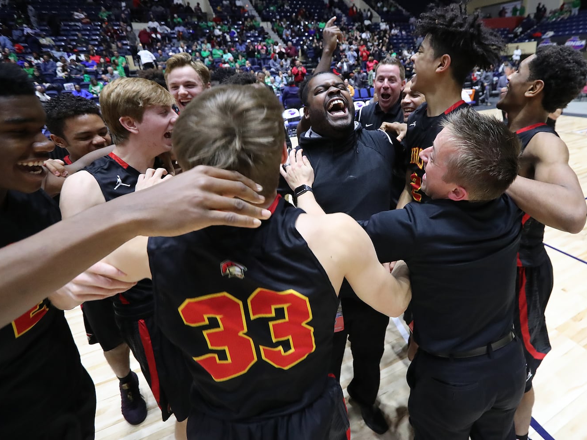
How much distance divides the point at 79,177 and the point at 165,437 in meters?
1.84

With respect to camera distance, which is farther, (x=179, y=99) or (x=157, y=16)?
(x=157, y=16)

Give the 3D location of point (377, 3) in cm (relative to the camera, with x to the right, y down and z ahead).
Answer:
(623, -1602, 2554)

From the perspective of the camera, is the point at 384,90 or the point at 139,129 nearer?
the point at 139,129

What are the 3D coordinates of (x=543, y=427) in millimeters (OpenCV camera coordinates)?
(1621, 1345, 2243)

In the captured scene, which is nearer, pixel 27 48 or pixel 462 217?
pixel 462 217

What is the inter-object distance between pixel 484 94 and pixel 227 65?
11.0 meters

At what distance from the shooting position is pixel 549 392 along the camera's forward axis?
2.49 m

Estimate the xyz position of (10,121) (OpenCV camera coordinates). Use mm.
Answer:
(-1091, -380, 1327)

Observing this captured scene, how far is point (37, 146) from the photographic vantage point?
4.64 feet

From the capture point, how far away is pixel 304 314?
1083 millimetres

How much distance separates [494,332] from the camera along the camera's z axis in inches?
58.5

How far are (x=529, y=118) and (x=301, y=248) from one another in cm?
187

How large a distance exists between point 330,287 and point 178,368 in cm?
126

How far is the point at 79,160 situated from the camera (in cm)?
239

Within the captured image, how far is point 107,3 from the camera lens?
54.4 feet

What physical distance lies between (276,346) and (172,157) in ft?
5.92

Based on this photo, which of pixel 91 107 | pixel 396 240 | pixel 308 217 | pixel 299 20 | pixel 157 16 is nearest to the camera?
pixel 308 217

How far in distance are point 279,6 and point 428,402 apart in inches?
956

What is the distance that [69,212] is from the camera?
1.67 meters

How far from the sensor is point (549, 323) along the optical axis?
312cm

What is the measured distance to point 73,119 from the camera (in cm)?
258

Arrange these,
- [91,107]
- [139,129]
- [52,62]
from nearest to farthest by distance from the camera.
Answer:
[139,129]
[91,107]
[52,62]
